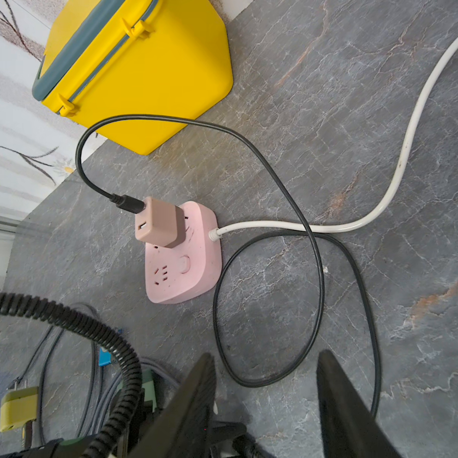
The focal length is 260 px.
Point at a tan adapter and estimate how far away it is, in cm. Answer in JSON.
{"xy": [160, 221], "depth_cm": 26.2}
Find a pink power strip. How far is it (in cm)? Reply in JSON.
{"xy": [183, 269], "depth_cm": 27.0}
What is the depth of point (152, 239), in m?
0.262
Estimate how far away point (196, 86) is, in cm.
33.4
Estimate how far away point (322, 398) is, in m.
0.072
